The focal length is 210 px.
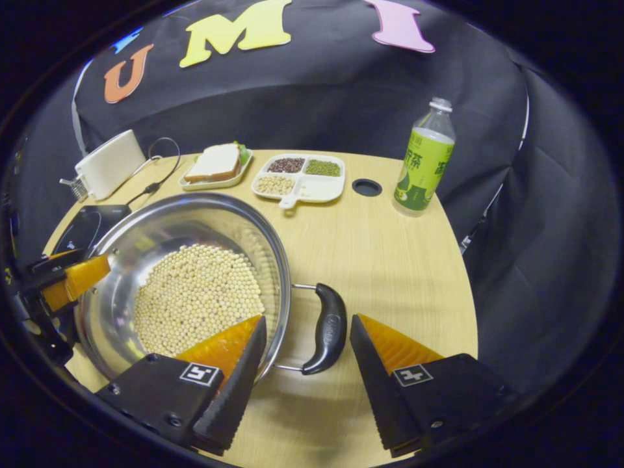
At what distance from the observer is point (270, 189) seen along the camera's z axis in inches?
13.88

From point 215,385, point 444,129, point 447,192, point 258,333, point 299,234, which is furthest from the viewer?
point 447,192

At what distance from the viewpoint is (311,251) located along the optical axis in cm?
28.1

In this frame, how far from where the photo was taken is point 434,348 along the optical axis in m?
0.176

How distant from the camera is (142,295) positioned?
0.197 meters

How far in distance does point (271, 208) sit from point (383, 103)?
0.463 m

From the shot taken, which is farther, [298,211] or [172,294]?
[298,211]

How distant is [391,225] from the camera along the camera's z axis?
1.027 ft

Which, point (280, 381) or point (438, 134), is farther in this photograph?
point (438, 134)

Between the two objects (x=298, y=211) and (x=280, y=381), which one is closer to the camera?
(x=280, y=381)

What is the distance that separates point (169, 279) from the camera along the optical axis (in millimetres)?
216

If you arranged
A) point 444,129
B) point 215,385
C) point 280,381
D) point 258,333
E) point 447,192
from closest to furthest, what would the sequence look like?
point 215,385, point 258,333, point 280,381, point 444,129, point 447,192

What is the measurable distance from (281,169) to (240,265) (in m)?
0.260

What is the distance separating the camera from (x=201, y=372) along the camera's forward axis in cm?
5.9

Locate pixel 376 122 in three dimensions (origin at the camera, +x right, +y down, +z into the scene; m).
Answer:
(0.185, -0.364, 0.499)

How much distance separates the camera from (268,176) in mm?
383

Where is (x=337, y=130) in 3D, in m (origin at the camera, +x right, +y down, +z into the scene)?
(0.076, -0.343, 0.536)

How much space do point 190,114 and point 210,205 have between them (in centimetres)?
55.6

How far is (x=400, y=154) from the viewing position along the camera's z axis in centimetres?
57.1

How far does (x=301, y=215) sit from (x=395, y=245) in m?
0.154

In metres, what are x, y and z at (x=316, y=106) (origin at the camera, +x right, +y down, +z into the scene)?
(0.016, -0.405, 0.480)

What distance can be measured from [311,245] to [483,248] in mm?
802

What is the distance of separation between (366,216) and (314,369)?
26.5cm
